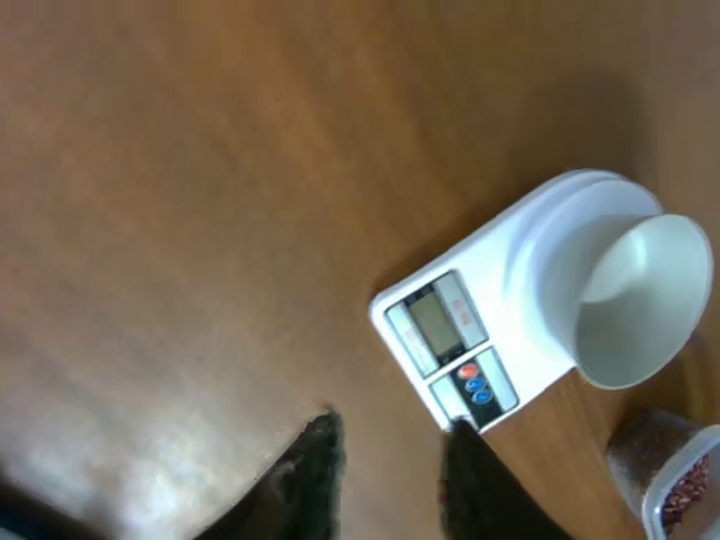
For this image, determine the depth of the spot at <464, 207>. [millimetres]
That's 328 mm.
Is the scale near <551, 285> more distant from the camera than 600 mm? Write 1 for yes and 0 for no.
0
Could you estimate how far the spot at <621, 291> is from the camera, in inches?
About 13.7 in.
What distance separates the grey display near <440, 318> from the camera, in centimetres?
The grey display near <440, 318> sits about 32.8 cm away.
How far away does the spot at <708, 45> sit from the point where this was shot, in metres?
Estimated at 0.356 m.
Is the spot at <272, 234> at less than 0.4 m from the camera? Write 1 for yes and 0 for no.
1
